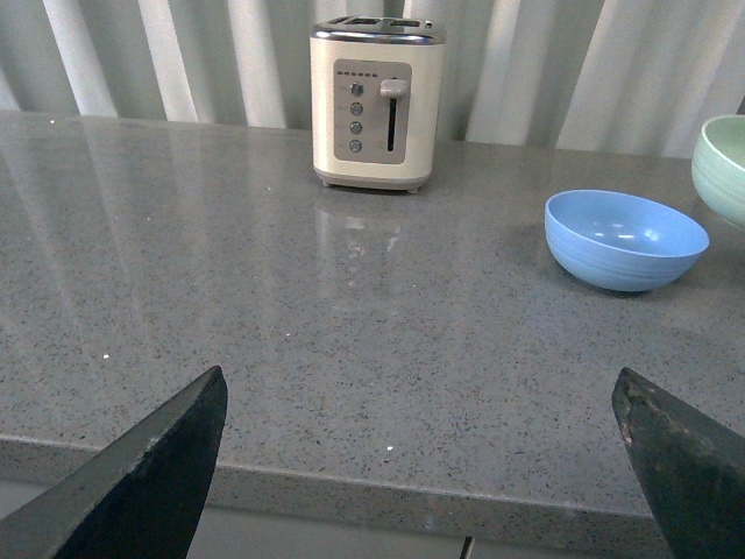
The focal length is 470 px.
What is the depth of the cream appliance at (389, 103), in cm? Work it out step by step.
True size ≈ 14.2 cm
Opposite edges: (312, 99), (437, 107)
Size in the image = √((437 - 312)² + (107 - 99)²) = 125 px
Distance = focal length · true size / size in the image = 470 · 14.2 / 125 = 53.4 cm
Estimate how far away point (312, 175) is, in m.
0.63
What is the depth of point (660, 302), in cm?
39.4
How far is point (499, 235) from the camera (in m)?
0.49
